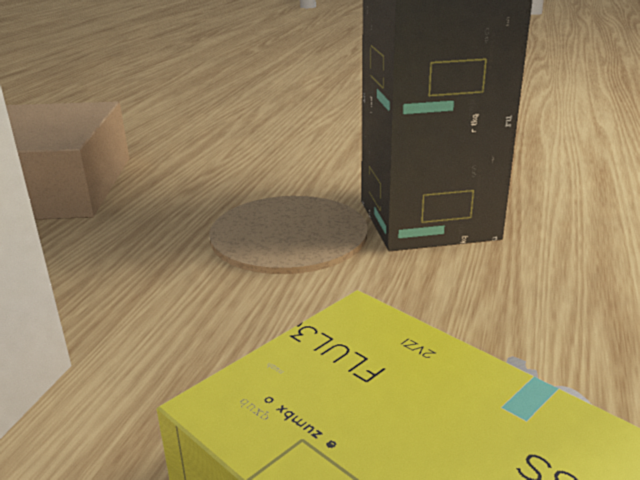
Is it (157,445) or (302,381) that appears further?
(157,445)

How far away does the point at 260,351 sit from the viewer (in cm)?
22.2

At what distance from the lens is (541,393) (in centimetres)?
20.1

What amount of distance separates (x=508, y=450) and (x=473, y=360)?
0.040 meters

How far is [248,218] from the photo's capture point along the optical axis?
0.394 metres

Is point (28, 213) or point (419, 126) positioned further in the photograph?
point (419, 126)

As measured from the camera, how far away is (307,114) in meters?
0.590

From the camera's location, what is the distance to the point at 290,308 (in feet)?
1.032

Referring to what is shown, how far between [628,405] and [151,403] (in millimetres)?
185

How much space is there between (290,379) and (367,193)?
0.207 m

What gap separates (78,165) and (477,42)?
239mm

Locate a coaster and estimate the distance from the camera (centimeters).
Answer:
(288,234), 37.4 centimeters

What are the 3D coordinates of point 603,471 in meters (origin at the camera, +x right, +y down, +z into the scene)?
(0.075, 0.062, 0.173)

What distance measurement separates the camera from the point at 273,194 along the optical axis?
1.426 ft

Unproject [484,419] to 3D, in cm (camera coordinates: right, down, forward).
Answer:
(4.8, 5.3, 19.1)

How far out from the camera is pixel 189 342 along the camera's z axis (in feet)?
0.959

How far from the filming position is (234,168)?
47.8 cm

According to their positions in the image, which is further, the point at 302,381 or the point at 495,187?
the point at 495,187
